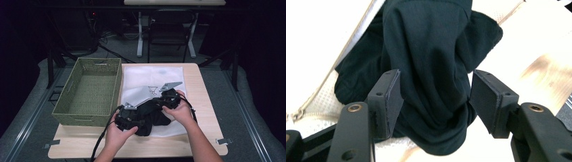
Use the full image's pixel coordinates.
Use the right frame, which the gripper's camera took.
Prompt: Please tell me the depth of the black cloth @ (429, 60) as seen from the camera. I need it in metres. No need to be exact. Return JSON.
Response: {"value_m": 0.10}

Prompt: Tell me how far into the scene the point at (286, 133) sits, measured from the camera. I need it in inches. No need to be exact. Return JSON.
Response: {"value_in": 2}

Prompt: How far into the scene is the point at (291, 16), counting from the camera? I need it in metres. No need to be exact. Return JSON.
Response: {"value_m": 0.18}

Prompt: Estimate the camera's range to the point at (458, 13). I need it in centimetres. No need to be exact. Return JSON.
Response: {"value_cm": 10}

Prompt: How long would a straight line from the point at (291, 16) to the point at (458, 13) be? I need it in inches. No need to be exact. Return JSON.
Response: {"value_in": 8}

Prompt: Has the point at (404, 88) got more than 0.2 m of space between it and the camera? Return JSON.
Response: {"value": false}

